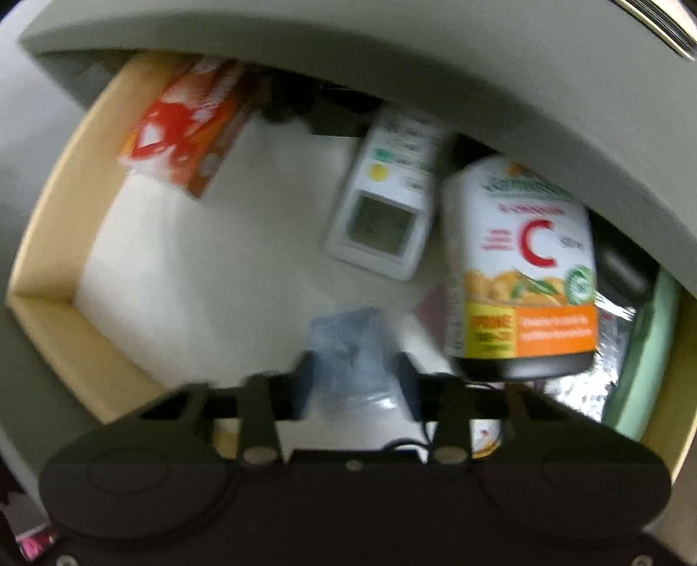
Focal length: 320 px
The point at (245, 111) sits 18.5cm from the camera.
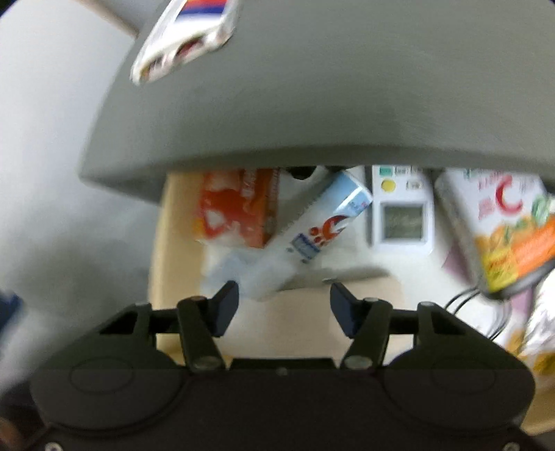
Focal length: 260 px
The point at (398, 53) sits 6.2cm from the camera.
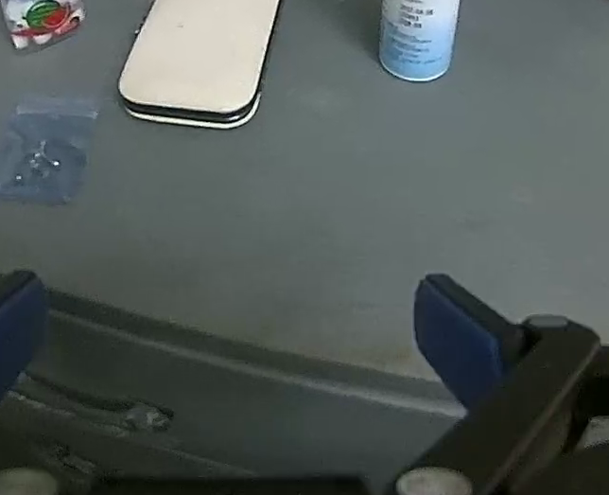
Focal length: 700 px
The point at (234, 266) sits 25.1cm from the camera.
